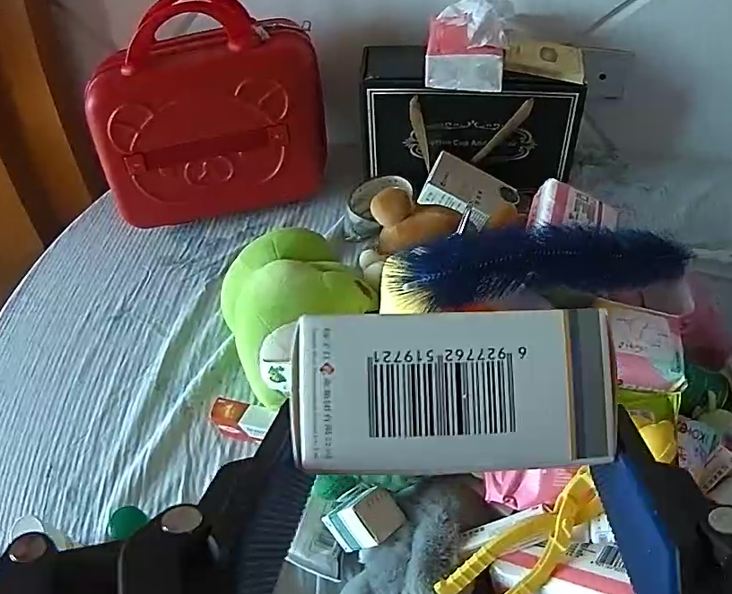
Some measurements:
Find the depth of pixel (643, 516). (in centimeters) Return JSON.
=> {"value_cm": 7.8}
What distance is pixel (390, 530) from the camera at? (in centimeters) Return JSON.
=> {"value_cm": 40.3}
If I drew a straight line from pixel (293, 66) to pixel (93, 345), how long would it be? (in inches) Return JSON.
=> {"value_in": 16.2}
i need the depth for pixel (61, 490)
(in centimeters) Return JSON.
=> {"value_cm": 49.4}
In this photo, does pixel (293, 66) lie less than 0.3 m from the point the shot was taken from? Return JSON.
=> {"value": false}
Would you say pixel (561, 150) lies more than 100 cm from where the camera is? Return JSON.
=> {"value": false}
